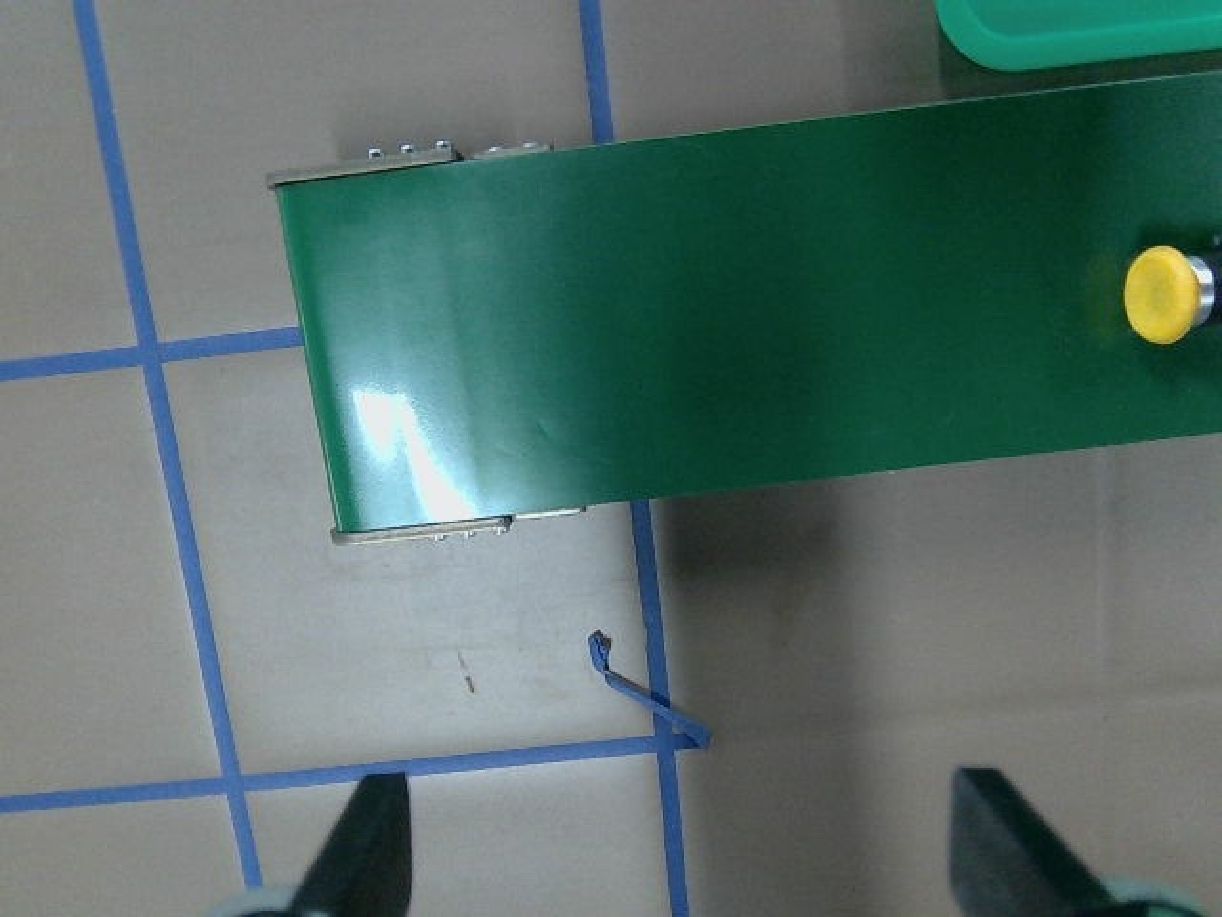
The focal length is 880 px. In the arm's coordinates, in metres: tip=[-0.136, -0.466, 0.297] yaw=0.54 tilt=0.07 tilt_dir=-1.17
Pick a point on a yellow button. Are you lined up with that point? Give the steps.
Yellow button: pixel (1159, 285)
Spot straight below the gripper: (649, 502)
Error right in the image ~ 0.203 m
Error up in the image ~ 0.090 m
Image right, in the arm's axes = (cos(yaw), sin(yaw)) = (cos(0.54), sin(0.54)) = (0.858, 0.514)
Image up, in the arm's axes = (-sin(yaw), cos(yaw)) = (-0.514, 0.858)
Move = error right * image right + error up * image up = 0.203 * (0.858, 0.514) + 0.090 * (-0.514, 0.858) = (0.128, 0.182) m
New position = tip + move = (-0.136, -0.466) + (0.128, 0.182) = (-0.008, -0.284) m
Distance to move = sqrt(0.128**2 + 0.182**2) = 0.223 m
Lined up (within 0.02 m)? 0.223 >= 0.02, so no
